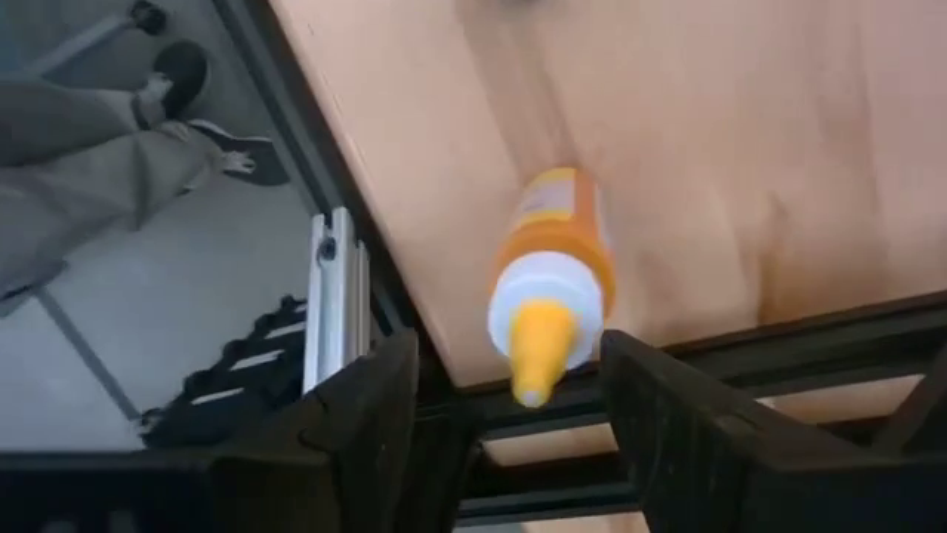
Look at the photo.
Tell me the sideways distance I'd have to cover to line up with the orange yellow-tipped bottle. (in inches) Tell me briefly.
0.4 inches to the right, more or less.
Give the along-axis distance from the fingertip plane to the orange yellow-tipped bottle. (in inches) Tell me briefly.
The orange yellow-tipped bottle: 0.3 inches.
